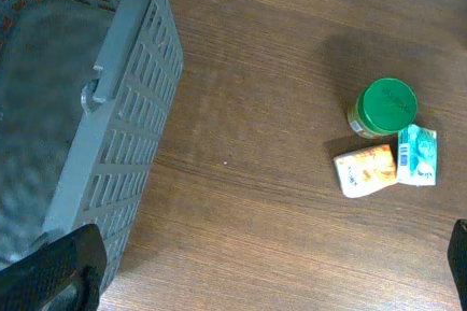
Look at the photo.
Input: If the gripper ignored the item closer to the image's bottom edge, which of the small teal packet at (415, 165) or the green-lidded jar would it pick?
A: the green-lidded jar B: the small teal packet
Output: A
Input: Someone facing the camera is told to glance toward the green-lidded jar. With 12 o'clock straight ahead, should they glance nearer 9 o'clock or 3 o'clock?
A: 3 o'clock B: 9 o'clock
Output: B
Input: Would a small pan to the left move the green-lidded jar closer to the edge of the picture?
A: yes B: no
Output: A
